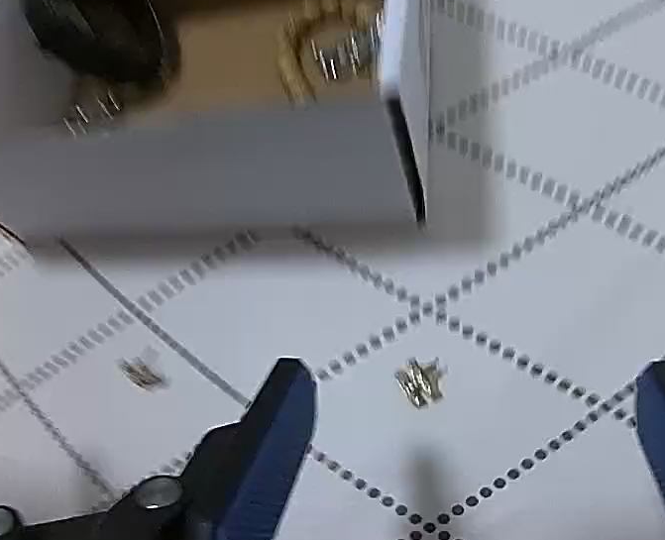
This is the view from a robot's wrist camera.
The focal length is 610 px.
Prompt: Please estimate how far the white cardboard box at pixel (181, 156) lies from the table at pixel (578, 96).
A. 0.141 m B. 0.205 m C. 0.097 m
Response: A.

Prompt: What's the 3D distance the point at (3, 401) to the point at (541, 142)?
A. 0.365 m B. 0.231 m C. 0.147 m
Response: B.

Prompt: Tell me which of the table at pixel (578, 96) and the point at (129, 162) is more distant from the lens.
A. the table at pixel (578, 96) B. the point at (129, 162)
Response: A.

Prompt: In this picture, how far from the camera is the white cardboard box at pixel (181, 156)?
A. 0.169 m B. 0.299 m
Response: A.

